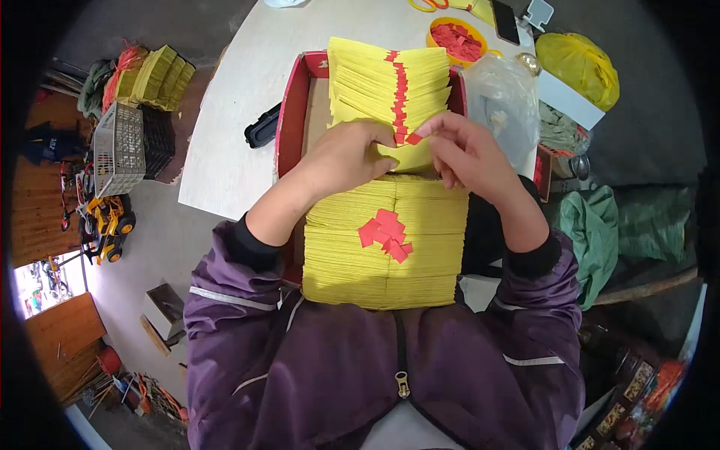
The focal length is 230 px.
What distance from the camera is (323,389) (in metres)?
0.17

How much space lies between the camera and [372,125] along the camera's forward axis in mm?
250

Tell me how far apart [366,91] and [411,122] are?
0.08 meters

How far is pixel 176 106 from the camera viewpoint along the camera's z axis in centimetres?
105.8

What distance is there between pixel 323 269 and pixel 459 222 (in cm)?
19.2

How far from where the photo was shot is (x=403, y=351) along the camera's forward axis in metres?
0.20

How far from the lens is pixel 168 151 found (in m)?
1.06

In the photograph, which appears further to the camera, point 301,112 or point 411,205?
point 301,112

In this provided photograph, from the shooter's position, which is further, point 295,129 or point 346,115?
point 295,129

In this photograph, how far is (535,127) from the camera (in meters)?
0.39

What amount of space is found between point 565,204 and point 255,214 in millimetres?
842

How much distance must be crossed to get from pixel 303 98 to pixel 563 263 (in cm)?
49.9

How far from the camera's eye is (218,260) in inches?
8.19

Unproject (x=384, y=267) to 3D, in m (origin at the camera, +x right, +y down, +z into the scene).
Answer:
(0.027, 0.057, 0.299)

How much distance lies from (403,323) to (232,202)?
39.8 cm

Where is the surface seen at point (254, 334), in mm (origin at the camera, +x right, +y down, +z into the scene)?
(-129, 129, 226)

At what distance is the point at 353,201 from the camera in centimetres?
29.0

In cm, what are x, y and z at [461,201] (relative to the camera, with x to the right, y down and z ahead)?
(13.2, -3.1, 29.2)

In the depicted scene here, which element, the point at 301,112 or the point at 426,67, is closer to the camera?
the point at 426,67

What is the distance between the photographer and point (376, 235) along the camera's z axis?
29.4 centimetres

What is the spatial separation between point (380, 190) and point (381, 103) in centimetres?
12.3
